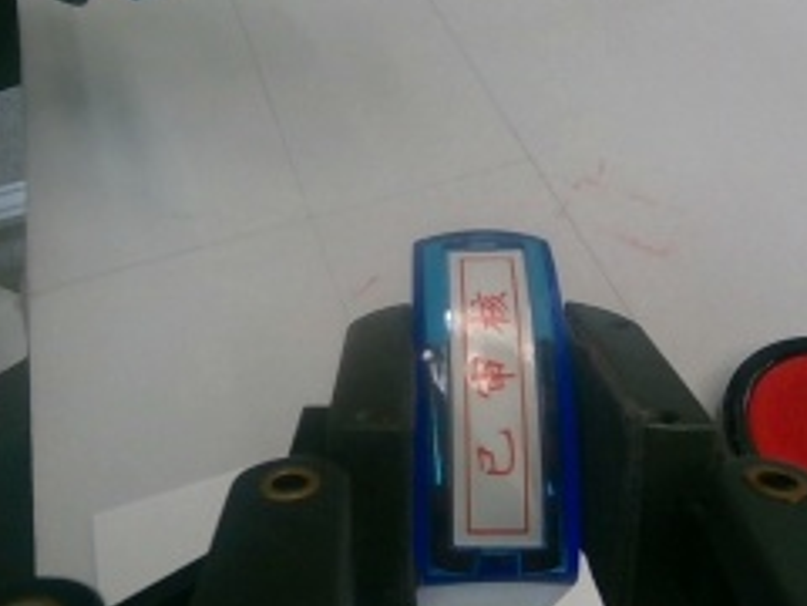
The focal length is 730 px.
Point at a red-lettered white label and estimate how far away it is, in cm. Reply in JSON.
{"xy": [489, 304], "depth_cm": 9.3}
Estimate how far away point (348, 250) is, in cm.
27.1
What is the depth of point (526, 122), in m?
0.31
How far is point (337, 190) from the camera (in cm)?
28.9
